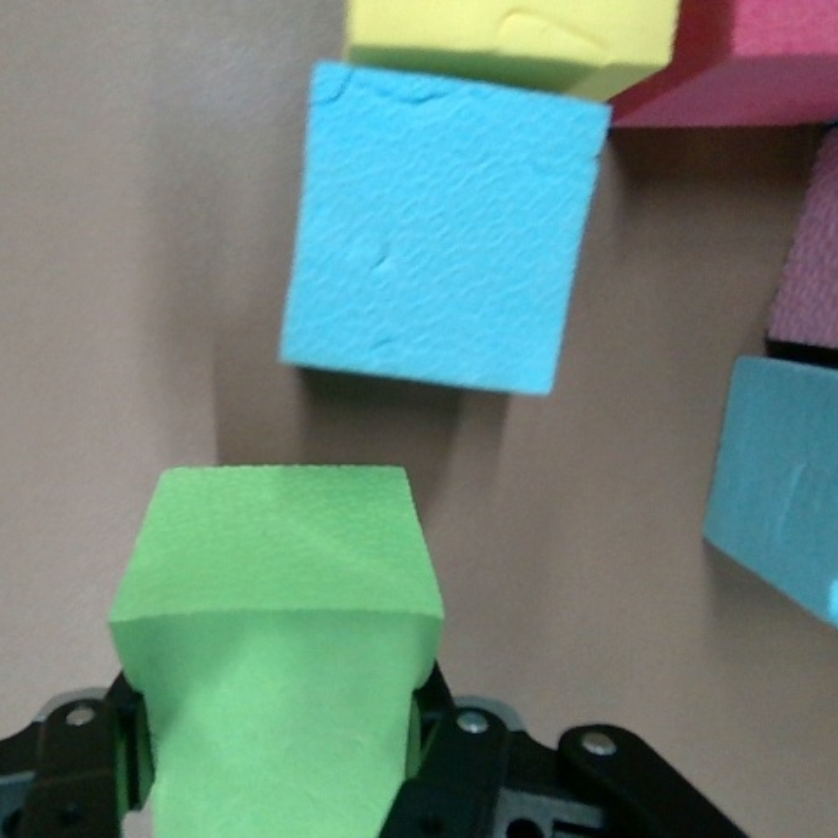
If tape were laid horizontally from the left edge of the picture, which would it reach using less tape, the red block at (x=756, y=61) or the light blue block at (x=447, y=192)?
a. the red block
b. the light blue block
b. the light blue block
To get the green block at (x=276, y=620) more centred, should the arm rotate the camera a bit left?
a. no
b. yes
b. yes
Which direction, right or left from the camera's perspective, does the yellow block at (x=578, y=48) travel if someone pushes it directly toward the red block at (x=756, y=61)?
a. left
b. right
b. right
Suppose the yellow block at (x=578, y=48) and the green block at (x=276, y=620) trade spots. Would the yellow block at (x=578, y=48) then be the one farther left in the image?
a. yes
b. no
a. yes
